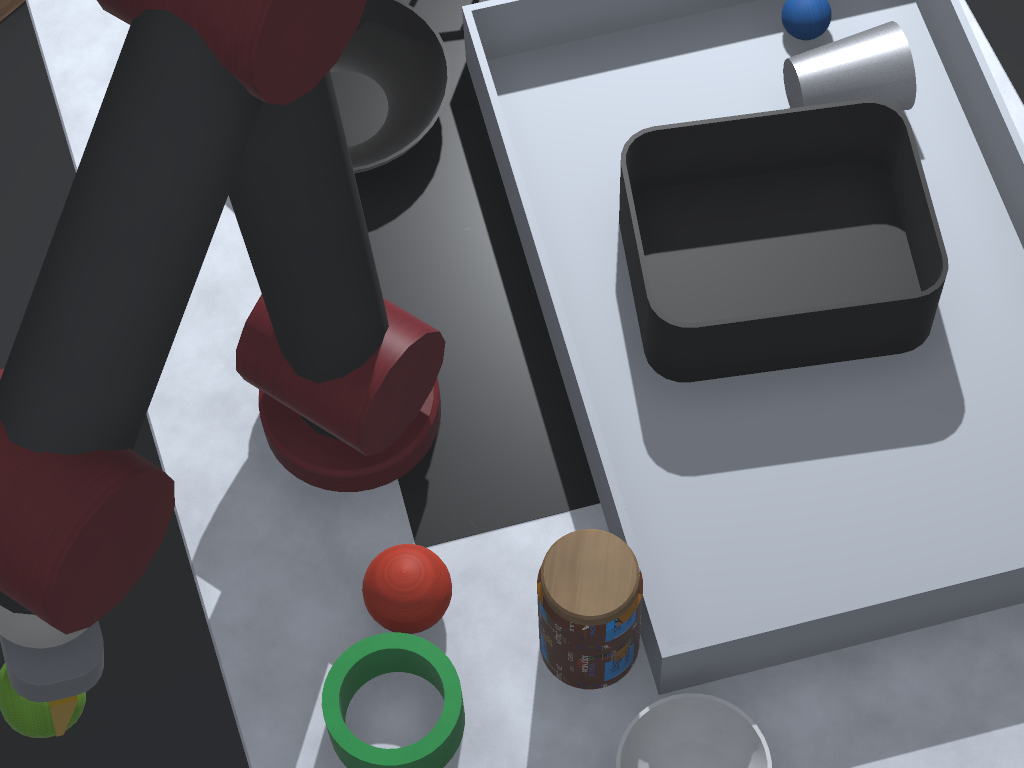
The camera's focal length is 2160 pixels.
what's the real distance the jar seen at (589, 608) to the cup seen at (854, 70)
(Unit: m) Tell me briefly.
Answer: Close to 0.55m.
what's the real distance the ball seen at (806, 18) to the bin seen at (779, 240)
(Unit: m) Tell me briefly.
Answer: Close to 0.21m.
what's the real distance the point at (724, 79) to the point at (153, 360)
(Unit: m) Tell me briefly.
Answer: Close to 0.79m.
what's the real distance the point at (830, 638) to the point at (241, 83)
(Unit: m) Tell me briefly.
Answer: Close to 0.65m.
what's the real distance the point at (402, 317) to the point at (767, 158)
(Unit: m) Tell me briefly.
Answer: Close to 0.37m.
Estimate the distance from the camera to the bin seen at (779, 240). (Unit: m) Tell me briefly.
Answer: About 1.77m.
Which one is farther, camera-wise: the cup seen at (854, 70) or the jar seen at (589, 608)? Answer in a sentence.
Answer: The cup, it's more distant.
